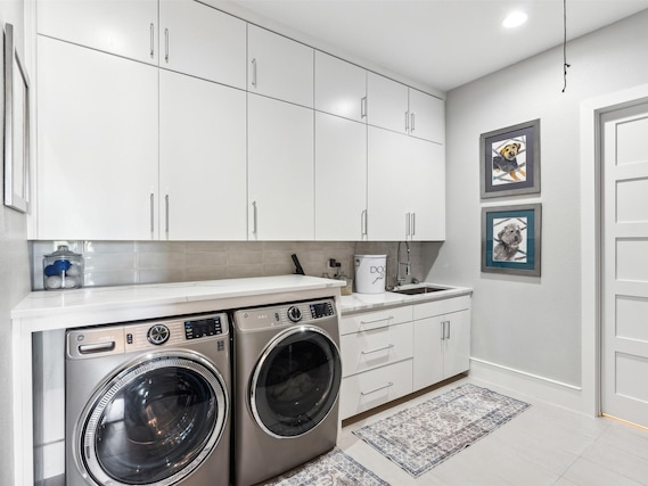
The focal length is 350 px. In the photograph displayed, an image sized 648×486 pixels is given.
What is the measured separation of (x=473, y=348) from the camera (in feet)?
10.5

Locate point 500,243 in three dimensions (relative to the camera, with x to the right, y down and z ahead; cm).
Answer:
(150, 0, 296)

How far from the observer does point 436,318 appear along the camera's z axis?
2.87 metres

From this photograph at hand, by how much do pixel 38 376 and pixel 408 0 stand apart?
110 inches

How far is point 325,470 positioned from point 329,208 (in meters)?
1.62

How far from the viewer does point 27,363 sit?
4.28 ft

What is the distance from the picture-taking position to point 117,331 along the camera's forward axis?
1.46m

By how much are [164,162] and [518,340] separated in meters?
2.91

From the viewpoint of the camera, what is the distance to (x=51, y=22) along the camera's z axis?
1609 millimetres

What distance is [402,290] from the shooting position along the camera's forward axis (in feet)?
10.5

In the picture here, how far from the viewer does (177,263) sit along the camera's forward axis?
2.23 m

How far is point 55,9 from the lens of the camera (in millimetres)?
1616

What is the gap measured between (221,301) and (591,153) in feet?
8.61

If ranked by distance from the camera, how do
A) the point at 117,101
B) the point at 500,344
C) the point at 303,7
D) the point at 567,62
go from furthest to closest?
1. the point at 500,344
2. the point at 567,62
3. the point at 303,7
4. the point at 117,101

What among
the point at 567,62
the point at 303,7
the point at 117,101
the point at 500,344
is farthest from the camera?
the point at 500,344

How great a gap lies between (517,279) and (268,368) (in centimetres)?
219

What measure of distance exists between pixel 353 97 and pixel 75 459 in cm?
262

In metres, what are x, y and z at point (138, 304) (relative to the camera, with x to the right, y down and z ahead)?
(-0.79, 0.26, 1.51)

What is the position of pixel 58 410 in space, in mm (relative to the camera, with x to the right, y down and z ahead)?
(-1303, 823, 1743)

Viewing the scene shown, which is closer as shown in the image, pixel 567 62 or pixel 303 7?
pixel 303 7

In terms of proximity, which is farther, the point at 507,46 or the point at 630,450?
the point at 507,46

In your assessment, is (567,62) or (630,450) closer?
(630,450)

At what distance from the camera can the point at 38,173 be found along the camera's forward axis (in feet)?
5.27
